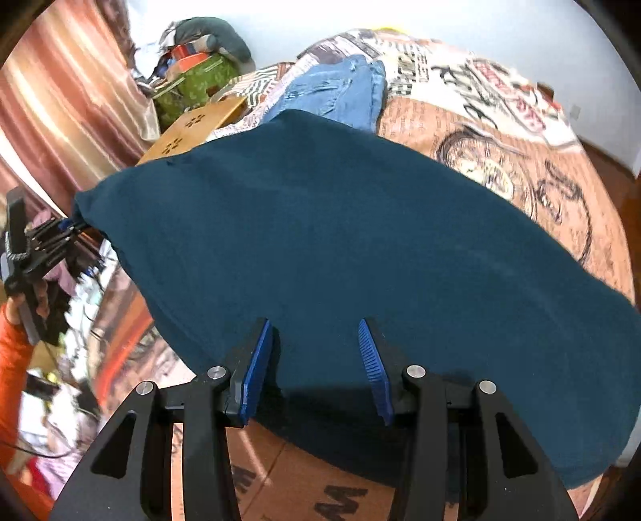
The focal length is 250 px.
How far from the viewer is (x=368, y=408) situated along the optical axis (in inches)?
4.09

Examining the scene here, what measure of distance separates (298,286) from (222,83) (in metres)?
1.667

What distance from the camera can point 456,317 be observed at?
11.8 cm

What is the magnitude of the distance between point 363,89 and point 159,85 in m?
1.580

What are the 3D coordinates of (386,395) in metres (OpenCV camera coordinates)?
(0.023, 0.041, 0.068)

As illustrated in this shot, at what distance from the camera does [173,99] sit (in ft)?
3.638

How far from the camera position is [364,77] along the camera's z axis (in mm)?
279

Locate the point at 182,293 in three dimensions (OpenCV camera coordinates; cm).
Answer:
(-8.9, 1.9, 15.1)

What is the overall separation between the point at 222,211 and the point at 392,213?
5.19 inches

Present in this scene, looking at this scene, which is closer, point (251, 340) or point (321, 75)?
point (251, 340)

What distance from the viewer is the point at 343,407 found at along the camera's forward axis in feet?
0.348

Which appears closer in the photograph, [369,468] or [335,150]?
[369,468]

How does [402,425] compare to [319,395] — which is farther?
[319,395]

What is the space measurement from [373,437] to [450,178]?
0.181m

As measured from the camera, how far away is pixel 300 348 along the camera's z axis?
12.5 cm

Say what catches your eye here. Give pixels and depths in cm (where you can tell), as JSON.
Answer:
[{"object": "bed", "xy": [541, 168]}, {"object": "dark teal pants", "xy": [353, 249], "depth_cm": 15.1}]

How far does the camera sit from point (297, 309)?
0.138 meters

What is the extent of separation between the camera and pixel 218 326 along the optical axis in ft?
0.448
